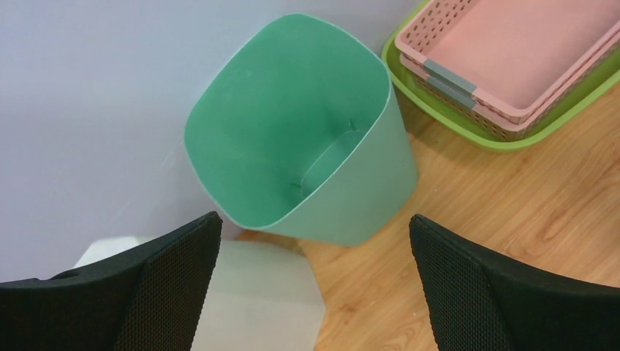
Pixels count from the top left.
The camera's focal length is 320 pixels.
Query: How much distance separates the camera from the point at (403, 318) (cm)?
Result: 44.4
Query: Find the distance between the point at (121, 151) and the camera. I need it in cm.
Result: 36.4
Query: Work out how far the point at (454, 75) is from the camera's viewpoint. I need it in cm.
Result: 39.2
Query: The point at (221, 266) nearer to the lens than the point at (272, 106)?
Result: yes
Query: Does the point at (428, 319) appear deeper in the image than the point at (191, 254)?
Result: yes
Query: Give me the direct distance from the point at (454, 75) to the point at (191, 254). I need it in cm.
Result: 38.7
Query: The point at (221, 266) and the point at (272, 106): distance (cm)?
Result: 22.8
